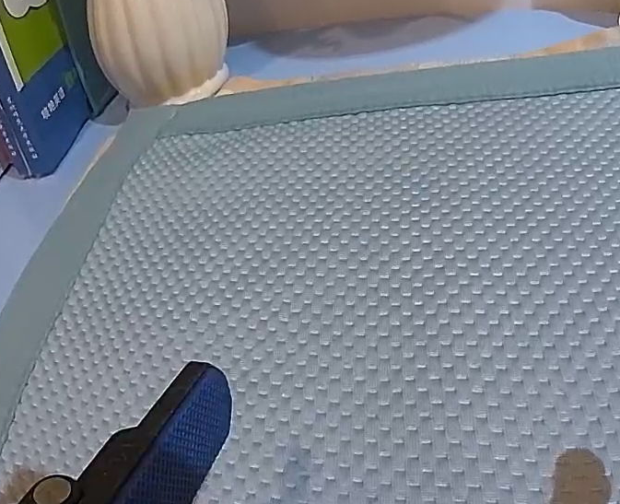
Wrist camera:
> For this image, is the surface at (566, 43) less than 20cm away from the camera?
No
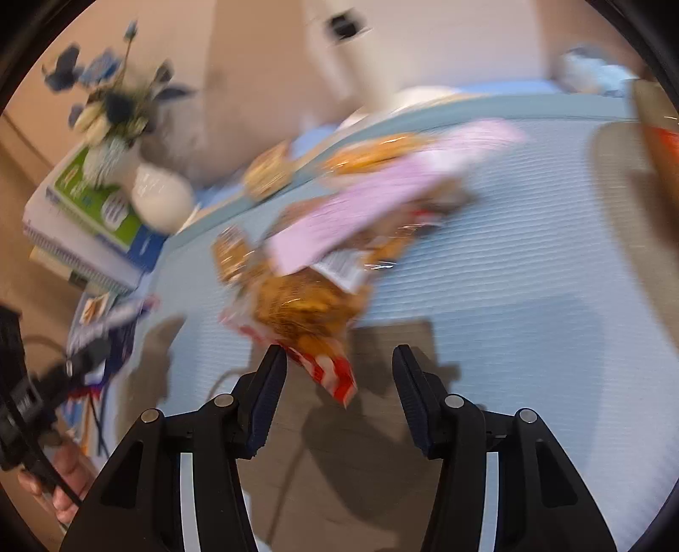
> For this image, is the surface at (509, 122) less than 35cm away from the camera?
Yes
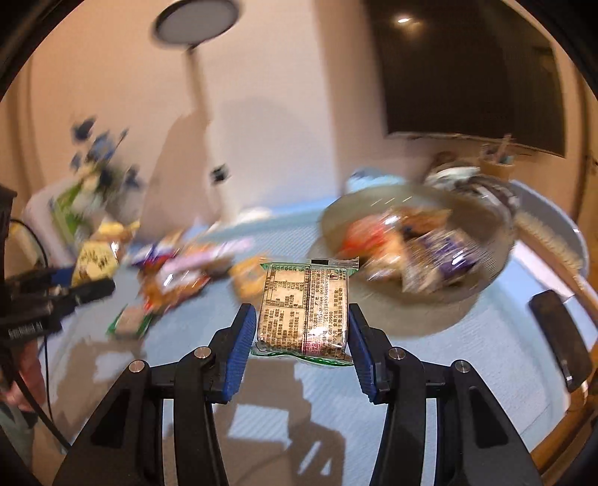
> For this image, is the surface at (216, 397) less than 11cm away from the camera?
Yes
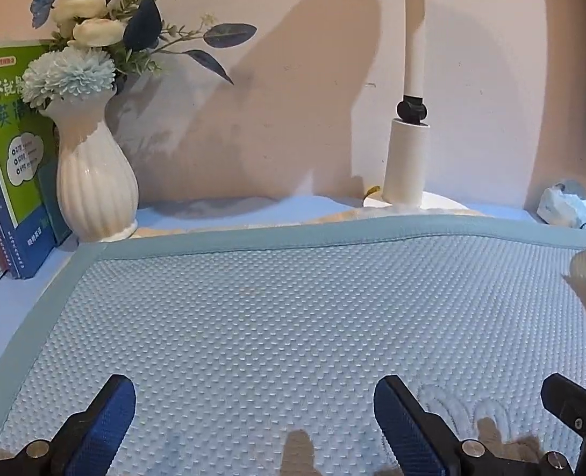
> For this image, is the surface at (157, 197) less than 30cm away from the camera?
No
